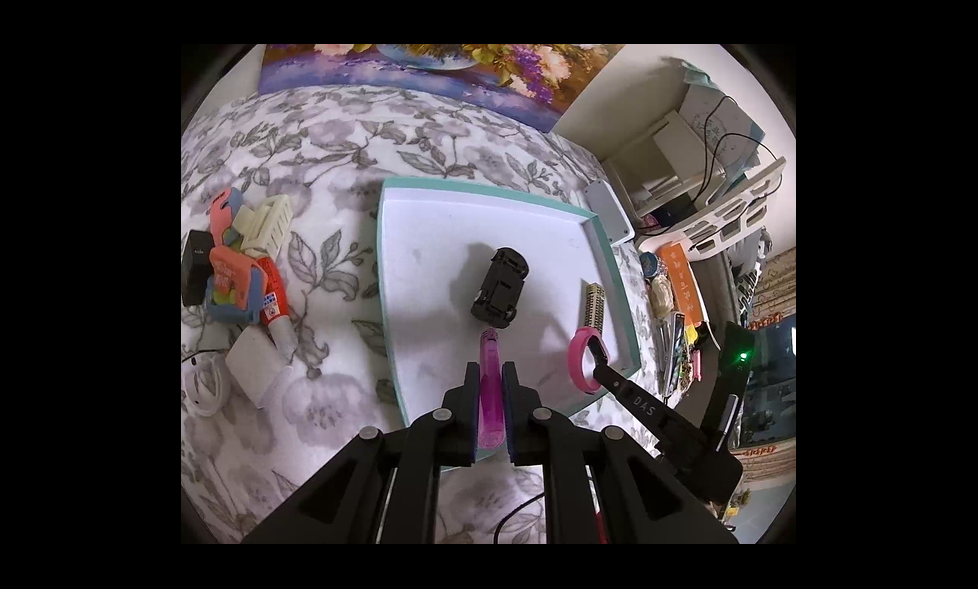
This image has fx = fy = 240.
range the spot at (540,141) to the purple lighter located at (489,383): 0.437 m
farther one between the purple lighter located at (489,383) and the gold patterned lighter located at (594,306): the gold patterned lighter
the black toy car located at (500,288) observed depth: 0.189 m
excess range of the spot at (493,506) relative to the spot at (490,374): 0.047 m
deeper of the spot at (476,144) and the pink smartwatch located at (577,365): the spot at (476,144)
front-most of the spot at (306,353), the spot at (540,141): the spot at (306,353)
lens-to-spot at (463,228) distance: 0.220 m
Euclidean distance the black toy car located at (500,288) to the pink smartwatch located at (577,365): 0.099 m
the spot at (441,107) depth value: 0.262 m
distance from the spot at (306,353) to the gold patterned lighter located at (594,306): 0.293 m
